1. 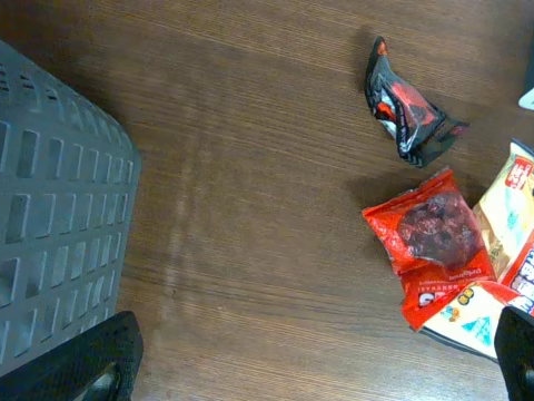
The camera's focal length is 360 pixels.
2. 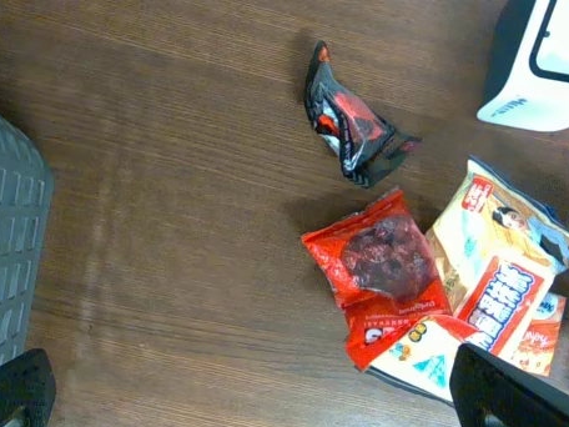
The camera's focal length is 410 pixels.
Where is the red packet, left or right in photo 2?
Right
